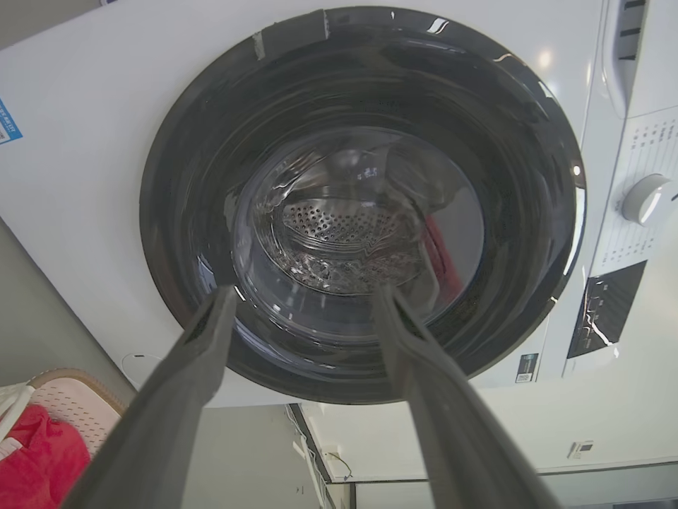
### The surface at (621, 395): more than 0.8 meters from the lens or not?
yes

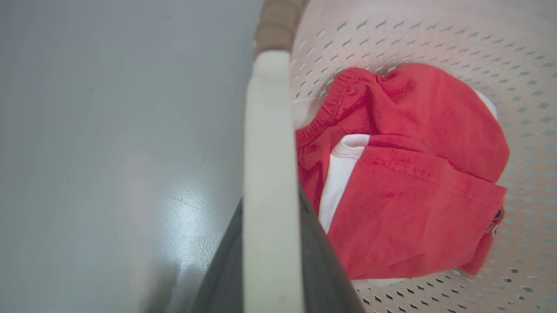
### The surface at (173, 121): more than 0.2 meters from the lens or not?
yes

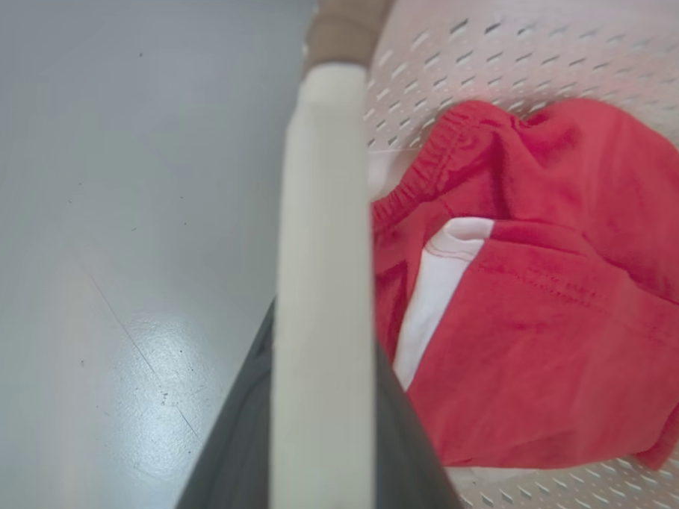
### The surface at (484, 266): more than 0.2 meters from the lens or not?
no

